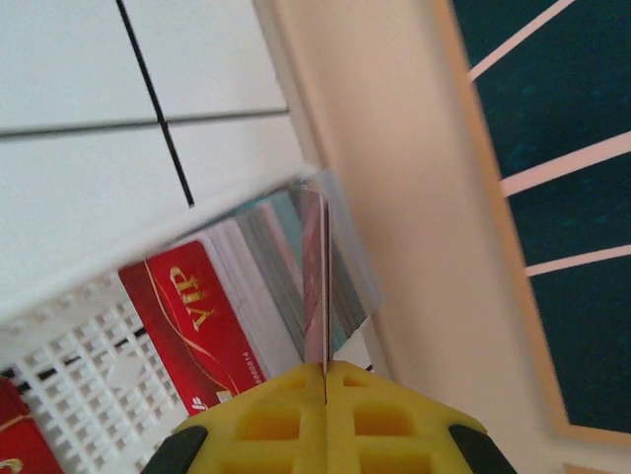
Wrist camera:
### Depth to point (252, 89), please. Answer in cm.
26.2

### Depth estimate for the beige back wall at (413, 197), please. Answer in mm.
279

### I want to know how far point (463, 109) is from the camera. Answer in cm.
24.2

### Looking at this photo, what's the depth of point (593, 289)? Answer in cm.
22.9

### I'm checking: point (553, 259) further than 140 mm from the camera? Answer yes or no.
yes

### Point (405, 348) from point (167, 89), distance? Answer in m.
0.255

